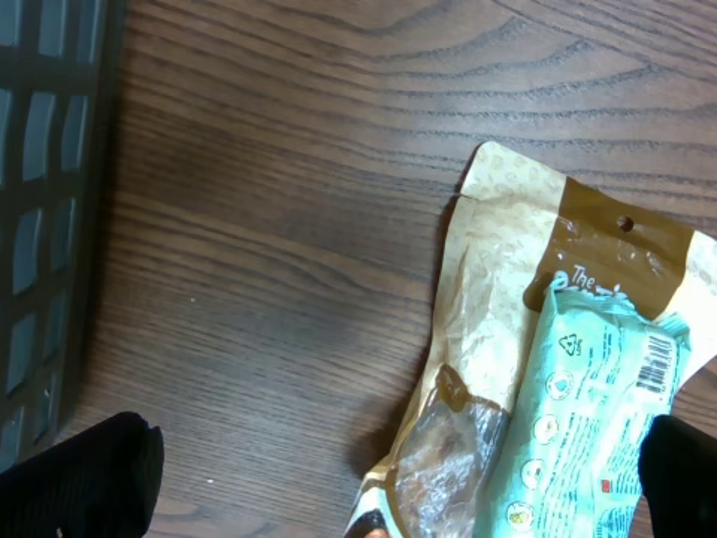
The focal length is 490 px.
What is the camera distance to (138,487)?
0.091m

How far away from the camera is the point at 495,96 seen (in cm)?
21.1

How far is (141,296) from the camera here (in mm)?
241

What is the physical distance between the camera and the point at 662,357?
0.206 meters

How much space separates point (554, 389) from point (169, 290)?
0.598 feet

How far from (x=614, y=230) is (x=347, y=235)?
0.123 metres

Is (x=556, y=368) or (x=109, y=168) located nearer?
(x=556, y=368)

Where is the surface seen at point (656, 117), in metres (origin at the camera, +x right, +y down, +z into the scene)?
(0.134, -0.068, 0.210)

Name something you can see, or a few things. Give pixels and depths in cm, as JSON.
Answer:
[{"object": "teal packet", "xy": [592, 419], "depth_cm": 19.9}, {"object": "brown pouch", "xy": [504, 284], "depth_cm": 20.7}]

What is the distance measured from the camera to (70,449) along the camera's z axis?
7.6 cm

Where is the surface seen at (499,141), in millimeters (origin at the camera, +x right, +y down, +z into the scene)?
(64, -58, 216)

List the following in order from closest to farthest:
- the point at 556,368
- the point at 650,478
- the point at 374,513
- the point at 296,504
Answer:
the point at 650,478
the point at 556,368
the point at 374,513
the point at 296,504

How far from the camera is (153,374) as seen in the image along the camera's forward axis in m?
0.253

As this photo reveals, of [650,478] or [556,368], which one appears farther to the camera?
[556,368]

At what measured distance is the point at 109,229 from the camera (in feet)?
0.764

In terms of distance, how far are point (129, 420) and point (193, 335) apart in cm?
16.2

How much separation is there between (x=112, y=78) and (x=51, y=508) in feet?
0.626

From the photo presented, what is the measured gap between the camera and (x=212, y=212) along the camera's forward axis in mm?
229
